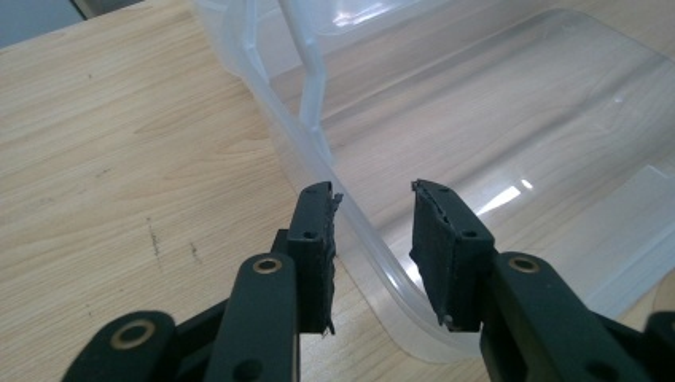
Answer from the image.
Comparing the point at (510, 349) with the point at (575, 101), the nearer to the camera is the point at (510, 349).
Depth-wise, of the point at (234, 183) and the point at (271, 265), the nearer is the point at (271, 265).
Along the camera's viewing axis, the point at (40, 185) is 24.1 cm out.
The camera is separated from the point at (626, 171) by 22.0 cm.
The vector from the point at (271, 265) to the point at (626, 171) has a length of 25.0 cm.
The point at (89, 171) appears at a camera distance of 24.5 cm.
